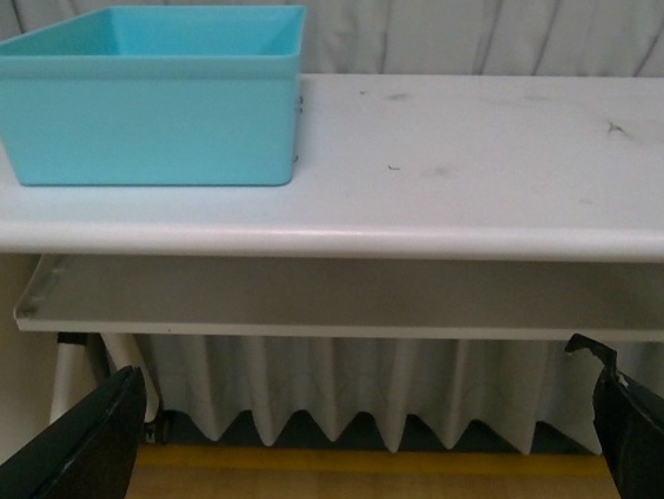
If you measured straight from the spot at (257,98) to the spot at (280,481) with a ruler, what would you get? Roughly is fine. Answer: 72 centimetres.
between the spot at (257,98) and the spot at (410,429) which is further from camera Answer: The spot at (410,429).
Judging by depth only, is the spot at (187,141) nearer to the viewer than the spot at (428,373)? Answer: Yep.
